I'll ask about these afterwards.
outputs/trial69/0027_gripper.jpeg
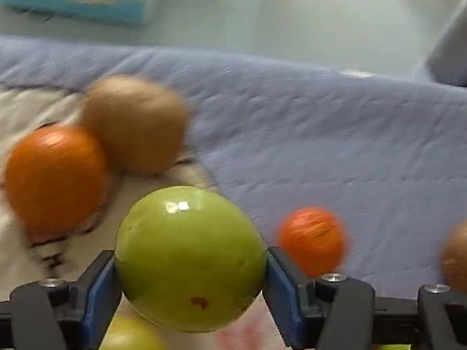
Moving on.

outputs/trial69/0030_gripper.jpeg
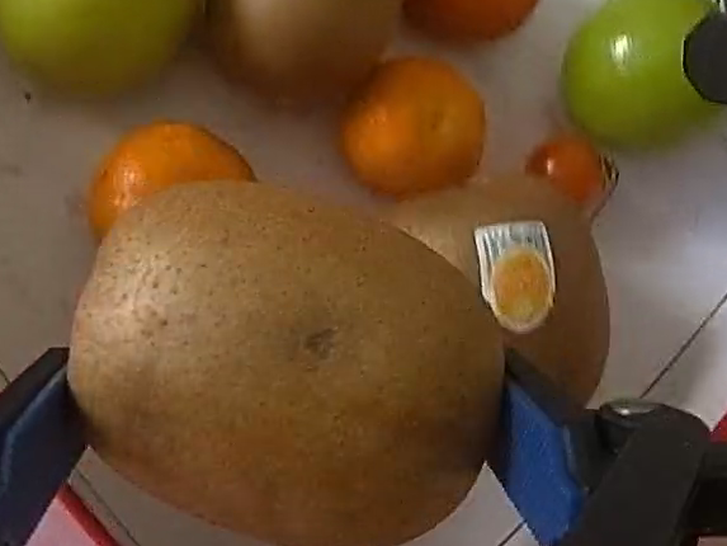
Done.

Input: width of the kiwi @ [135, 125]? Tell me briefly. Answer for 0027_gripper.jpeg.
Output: Roughly 6.1 centimetres.
